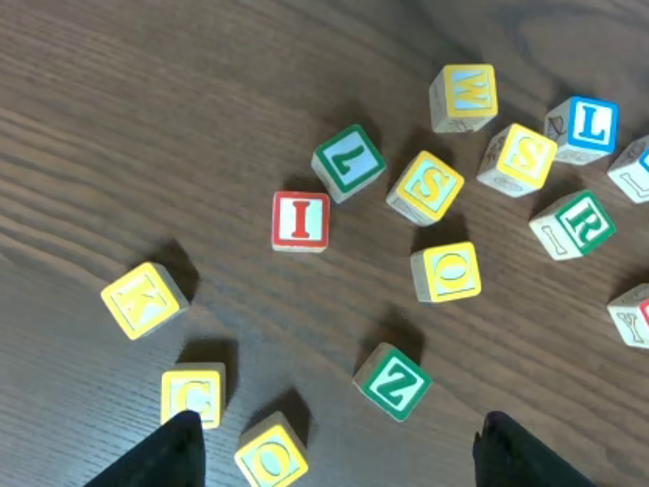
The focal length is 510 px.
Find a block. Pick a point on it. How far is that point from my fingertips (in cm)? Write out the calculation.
Where the fingertips would meet: pixel (331, 442), depth ≈ 9.5 cm
Block: pixel (273, 464), depth ≈ 26.3 cm
Ahead = object depth - fingertip depth = 26.3 - 9.5 = 16.8 cm
Right of the fingertips ≈ -3.2 cm
Down from the fingertips ≈ 7.1 cm
Total distance = sqrt(ahead^2 + right^2 + down^2) = sqrt(16.8^2 + (-3.2)^2 + 7.1^2) = 18.5 cm
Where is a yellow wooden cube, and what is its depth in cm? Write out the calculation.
Location: (143, 299)
Edge pixels: (115, 318), (172, 280)
Apparent span = sqrt((172 - 115)^2 + (318 - 280)^2) = 69 px
Actual span ≈ 3.4 cm
Depth = focal length * actual span / apparent span = 510 * 3.4 / 69 = 25.1 cm
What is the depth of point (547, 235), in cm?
30.7
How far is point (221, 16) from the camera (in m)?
0.305
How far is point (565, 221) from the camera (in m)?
0.290
